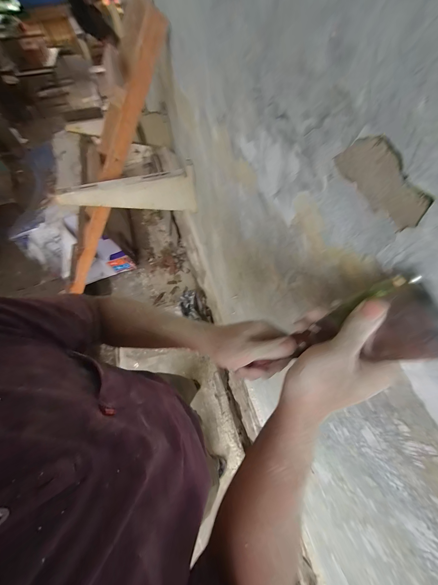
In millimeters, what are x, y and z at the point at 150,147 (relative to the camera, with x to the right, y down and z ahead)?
(-449, -953, 1364)

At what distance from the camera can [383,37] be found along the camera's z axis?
13.4cm

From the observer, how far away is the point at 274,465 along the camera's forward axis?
0.189 metres

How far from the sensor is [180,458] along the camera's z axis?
294 millimetres

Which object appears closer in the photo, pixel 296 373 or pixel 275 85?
pixel 296 373

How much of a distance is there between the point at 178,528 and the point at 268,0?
56.1 cm

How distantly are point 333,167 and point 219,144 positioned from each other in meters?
0.364

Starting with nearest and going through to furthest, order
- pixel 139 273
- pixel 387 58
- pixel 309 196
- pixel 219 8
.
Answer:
pixel 387 58
pixel 309 196
pixel 219 8
pixel 139 273

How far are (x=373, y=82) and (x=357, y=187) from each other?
2.64 inches

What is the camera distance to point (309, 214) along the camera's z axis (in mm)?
248

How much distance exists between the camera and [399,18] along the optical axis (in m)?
0.124

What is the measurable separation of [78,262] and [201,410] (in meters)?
1.169

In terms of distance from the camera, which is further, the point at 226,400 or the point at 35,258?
the point at 35,258

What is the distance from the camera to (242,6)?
27.1 cm

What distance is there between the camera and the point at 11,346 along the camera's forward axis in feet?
0.606

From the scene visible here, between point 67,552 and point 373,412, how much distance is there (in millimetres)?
290

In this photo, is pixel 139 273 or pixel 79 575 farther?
pixel 139 273

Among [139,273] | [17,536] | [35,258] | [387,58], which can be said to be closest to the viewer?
[17,536]

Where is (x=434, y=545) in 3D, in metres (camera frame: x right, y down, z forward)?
(0.214, 0.251, 0.206)

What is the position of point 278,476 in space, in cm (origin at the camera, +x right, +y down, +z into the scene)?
(5.3, 16.5, 18.5)

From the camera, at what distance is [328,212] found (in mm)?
219

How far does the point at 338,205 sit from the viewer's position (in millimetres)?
204

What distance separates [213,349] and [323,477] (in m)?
0.425
